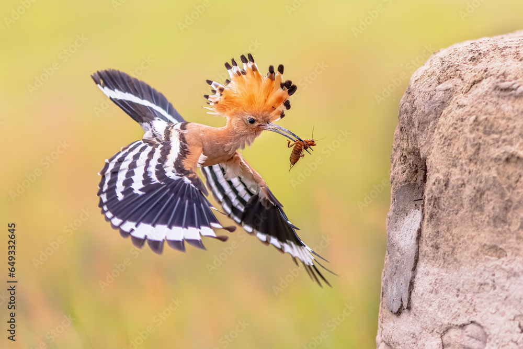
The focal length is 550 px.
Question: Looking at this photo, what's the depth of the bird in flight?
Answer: 21.1 inches.

